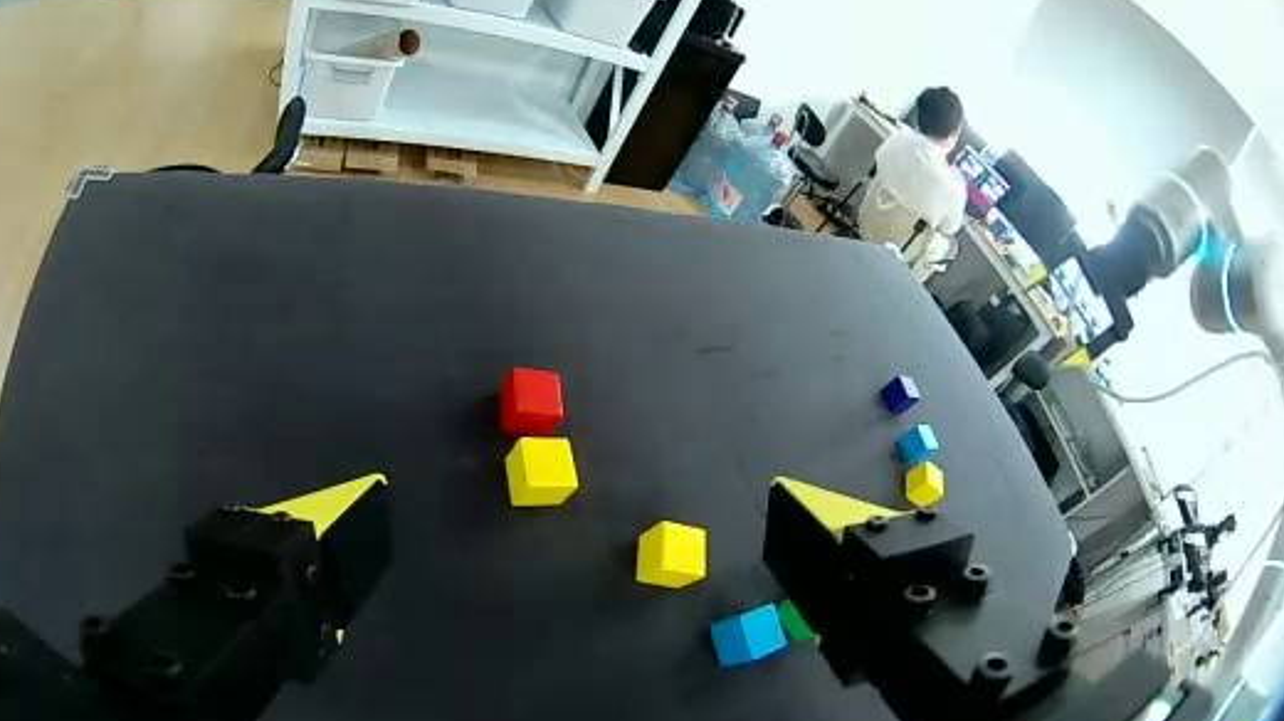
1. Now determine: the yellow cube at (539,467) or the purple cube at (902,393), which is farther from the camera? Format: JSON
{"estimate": "purple cube"}
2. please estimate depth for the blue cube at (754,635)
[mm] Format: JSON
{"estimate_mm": 238}
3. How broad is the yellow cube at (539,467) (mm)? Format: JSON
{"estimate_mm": 37}
